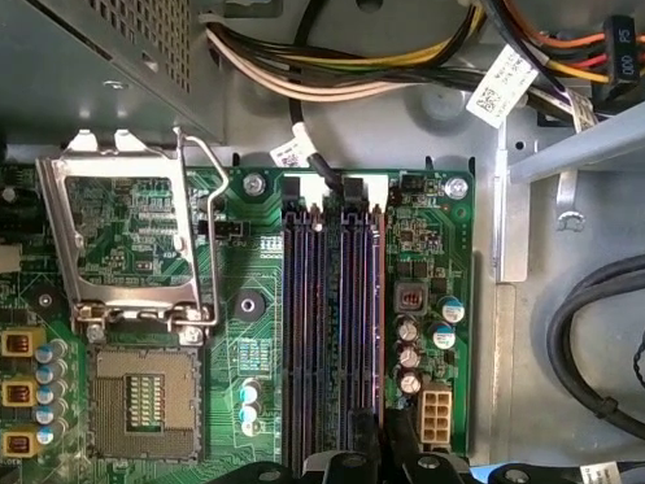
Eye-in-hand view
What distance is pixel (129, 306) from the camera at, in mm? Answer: approx. 184mm
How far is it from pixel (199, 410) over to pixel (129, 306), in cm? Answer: approx. 4.5cm
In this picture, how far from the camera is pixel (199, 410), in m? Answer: approx. 0.186m
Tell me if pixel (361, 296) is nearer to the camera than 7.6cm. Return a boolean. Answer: false
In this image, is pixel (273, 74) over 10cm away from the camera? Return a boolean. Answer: true
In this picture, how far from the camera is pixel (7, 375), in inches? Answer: approx. 7.5in
